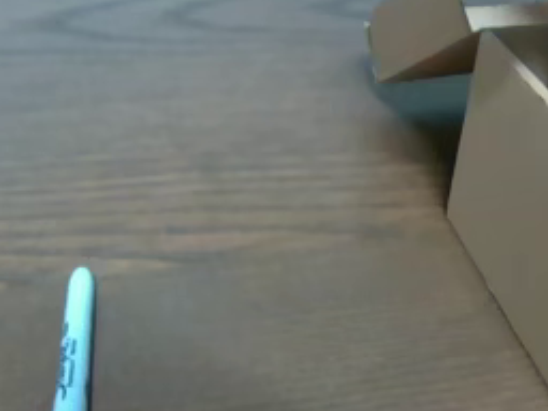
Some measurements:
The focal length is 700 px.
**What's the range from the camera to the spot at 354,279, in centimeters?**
31.5

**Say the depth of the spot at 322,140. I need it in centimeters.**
39.9

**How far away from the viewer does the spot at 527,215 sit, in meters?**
0.265

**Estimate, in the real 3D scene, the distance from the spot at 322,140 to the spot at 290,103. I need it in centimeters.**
4.1

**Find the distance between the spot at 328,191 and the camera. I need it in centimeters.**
36.3

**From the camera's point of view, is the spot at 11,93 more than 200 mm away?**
Yes.

